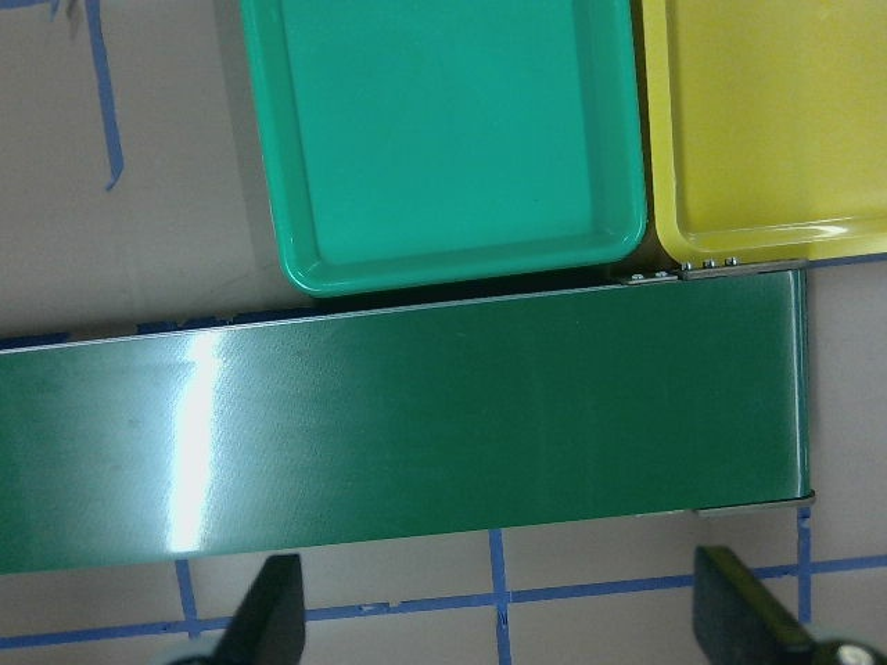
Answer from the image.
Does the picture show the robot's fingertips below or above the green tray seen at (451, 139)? below
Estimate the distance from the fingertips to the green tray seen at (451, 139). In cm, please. 35.1
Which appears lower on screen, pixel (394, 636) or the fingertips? pixel (394, 636)
